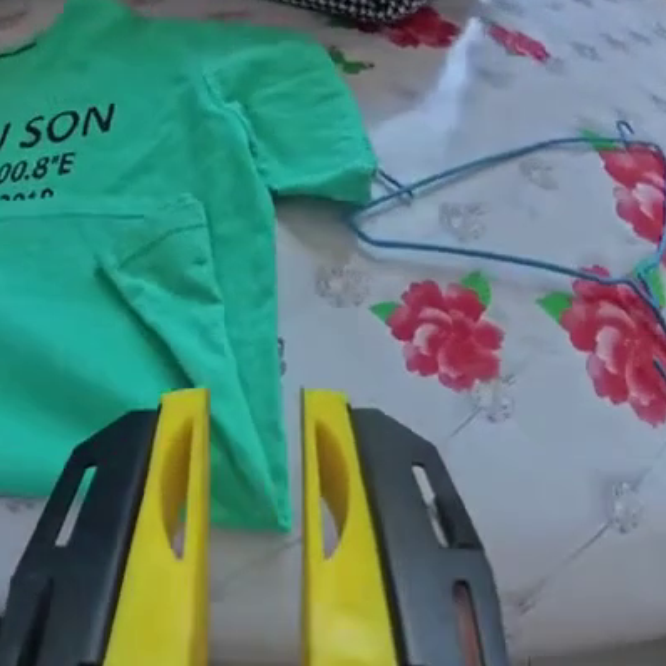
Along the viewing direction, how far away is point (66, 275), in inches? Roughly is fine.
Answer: About 12 in.
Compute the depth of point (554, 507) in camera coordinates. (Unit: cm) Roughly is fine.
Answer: Close to 32 cm.
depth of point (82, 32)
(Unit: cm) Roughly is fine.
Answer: Around 44 cm.
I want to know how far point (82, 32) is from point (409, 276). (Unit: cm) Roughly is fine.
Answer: Looks like 47 cm.
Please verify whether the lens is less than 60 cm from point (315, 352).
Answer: yes
